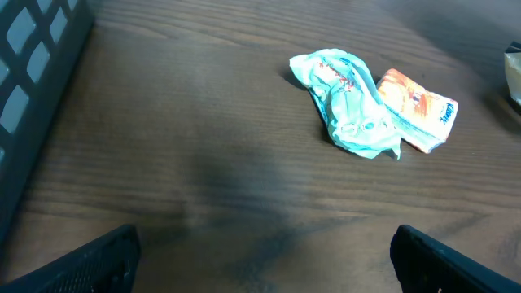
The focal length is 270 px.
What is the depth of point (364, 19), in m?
0.340
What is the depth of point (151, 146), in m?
0.198
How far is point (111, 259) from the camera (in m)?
0.083
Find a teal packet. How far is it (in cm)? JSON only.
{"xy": [331, 72], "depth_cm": 22.5}
